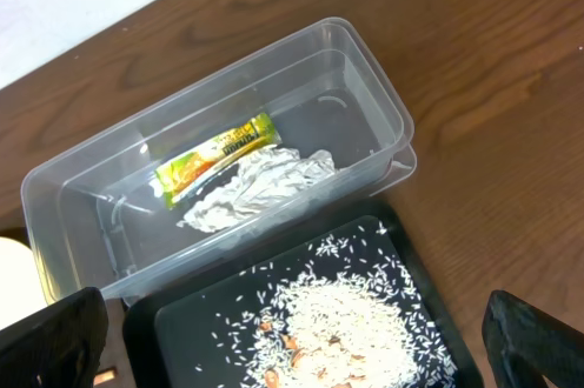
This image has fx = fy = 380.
Operator: How far ahead along the tool axis is the black tray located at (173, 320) from the TCP, in centimetres? Roughly is fine. Just the number.
Robot: 21
Operator: Should the end effector go left or right so it's aligned with the black tray?
Robot: left
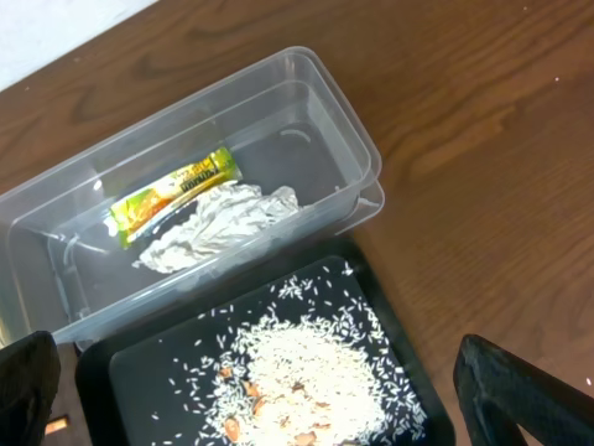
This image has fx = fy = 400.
Operator: How far ahead along the tool axis is the black tray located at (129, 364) from the TCP, in centimetres? Roughly is fine. Just the number.
Robot: 21
Operator: Should the end effector go left or right so it's aligned with the black tray?
Robot: left
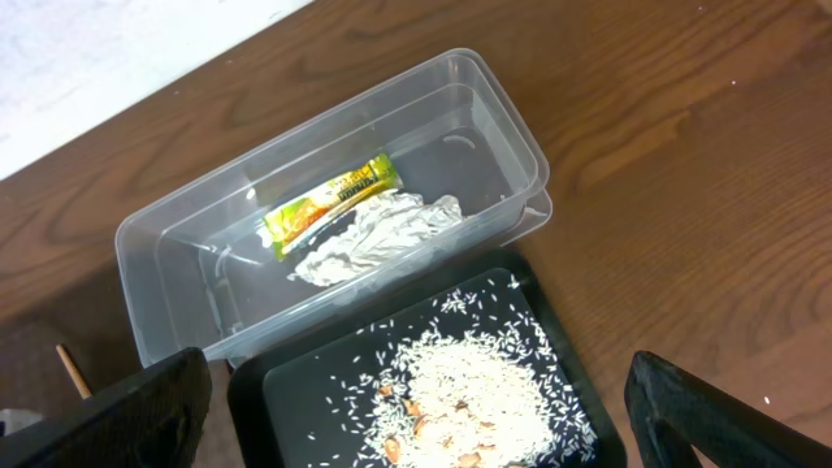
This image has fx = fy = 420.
Operator: How far ahead along the tool axis is the black tray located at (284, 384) from the TCP, in centimetres? Roughly is fine. Just the number.
Robot: 21
Operator: Should the end effector go left or right so it's aligned with the black tray?
Robot: left
